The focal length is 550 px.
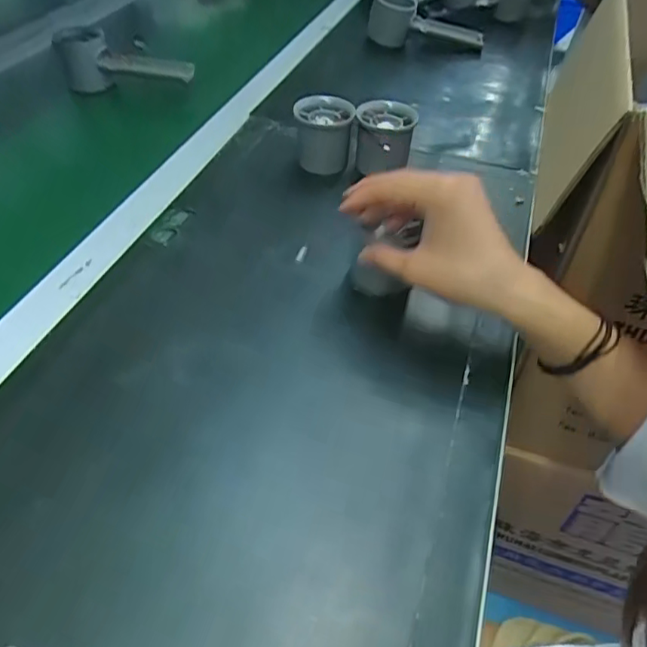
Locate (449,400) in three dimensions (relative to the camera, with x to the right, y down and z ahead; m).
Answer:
(0.081, 0.050, 0.356)

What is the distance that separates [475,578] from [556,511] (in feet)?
1.80

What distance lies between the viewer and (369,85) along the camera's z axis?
2.930 feet

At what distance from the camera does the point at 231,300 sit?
0.41m

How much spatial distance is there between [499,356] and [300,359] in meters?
0.14

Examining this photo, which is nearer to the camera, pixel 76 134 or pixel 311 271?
pixel 311 271

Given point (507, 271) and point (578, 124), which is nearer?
point (507, 271)

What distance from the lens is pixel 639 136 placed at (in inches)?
14.28

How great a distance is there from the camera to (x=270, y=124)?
0.59m

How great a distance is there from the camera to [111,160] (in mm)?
710

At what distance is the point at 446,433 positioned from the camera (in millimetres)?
332

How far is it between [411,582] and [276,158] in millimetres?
402

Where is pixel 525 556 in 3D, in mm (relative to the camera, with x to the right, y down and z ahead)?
(314, 362, 857)

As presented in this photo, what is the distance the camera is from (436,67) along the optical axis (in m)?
0.70

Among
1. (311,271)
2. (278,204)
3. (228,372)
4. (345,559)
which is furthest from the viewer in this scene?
(278,204)

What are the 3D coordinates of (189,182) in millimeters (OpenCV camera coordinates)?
(-119, -125, 490)

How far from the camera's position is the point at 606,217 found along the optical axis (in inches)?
16.70

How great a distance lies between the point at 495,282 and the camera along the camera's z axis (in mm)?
325

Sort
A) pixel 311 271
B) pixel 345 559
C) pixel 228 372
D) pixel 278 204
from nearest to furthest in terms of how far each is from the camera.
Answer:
pixel 345 559, pixel 228 372, pixel 311 271, pixel 278 204

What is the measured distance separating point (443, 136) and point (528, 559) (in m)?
0.66

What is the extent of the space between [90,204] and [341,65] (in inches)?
17.92

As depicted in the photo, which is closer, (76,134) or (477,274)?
(477,274)

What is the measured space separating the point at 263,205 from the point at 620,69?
0.42 m
